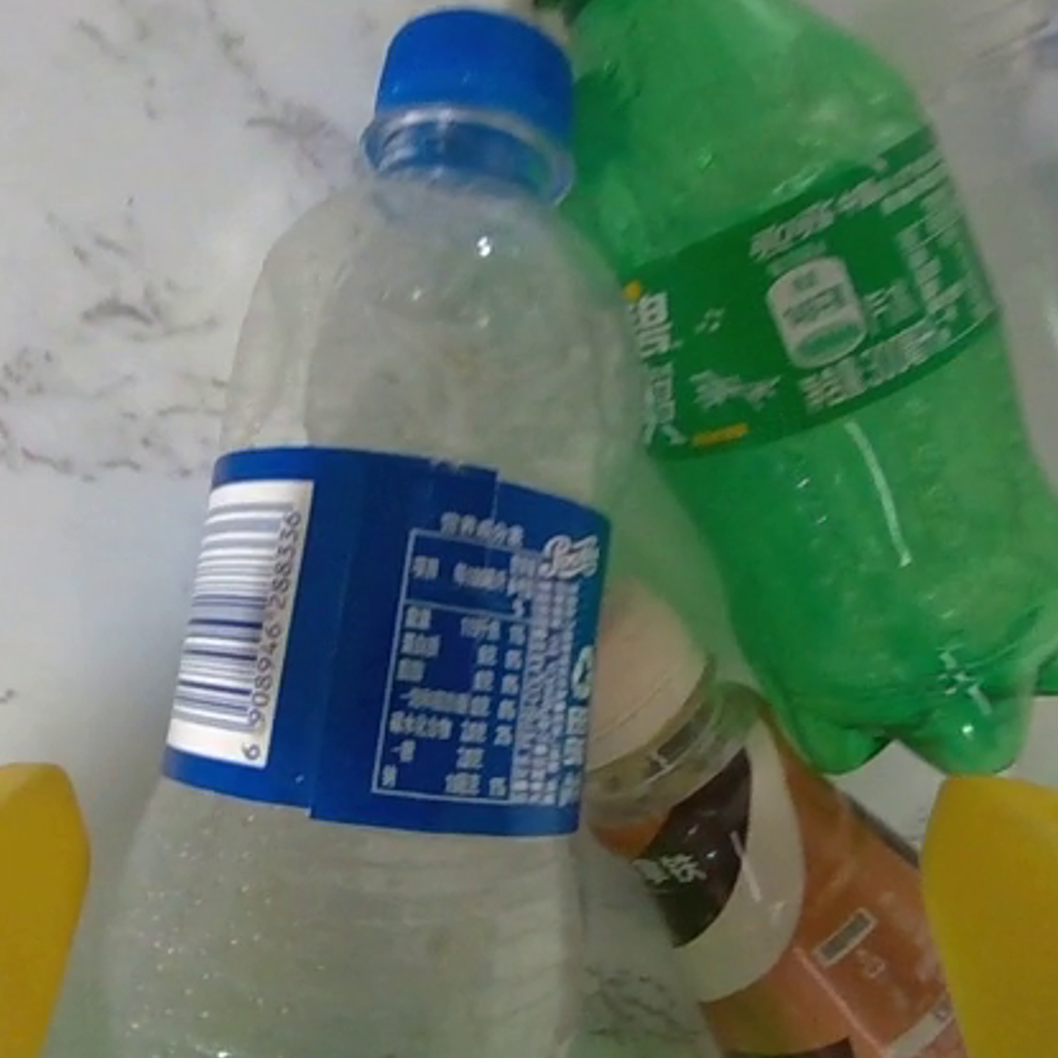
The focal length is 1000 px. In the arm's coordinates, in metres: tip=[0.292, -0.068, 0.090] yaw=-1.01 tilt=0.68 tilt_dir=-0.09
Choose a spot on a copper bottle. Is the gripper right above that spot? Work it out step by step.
Copper bottle: pixel (781, 896)
Where the gripper would land: (428, 773)
Error right in the image ≈ 0.068 m
Error up in the image ≈ -0.031 m
Image right, in the arm's axes = (cos(yaw), sin(yaw)) = (cos(-1.01), sin(-1.01)) = (0.532, -0.847)
Image up, in the arm's axes = (-sin(yaw), cos(yaw)) = (0.847, 0.532)
Move = error right × image right + error up × image up = 0.068 × (0.532, -0.847) + (-0.031) × (0.847, 0.532) = (0.010, -0.074) m
Goal = tip + move = (0.292, -0.068) + (0.010, -0.074) = (0.302, -0.142) m
Length of the move = √(0.010² + (-0.074)²) = 0.075 m
Lined up (within 0.02 m)? 0.075 ≥ 0.02, so no
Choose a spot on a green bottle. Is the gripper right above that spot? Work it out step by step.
Green bottle: pixel (832, 411)
Where the gripper would land: (428, 773)
Error right in the image ≈ 0.062 m
Error up in the image ≈ 0.045 m
Image right, in the arm's axes = (cos(yaw), sin(yaw)) = (cos(-1.01), sin(-1.01)) = (0.532, -0.847)
Image up, in the arm's axes = (-sin(yaw), cos(yaw)) = (0.847, 0.532)
Move = error right × image right + error up × image up = 0.062 × (0.532, -0.847) + 0.045 × (0.847, 0.532) = (0.071, -0.029) m
Goal = tip + move = (0.292, -0.068) + (0.071, -0.029) = (0.363, -0.097) m
Length of the move = √(0.071² + (-0.029)²) = 0.077 m
Lined up (within 0.02 m)? 0.077 ≥ 0.02, so no
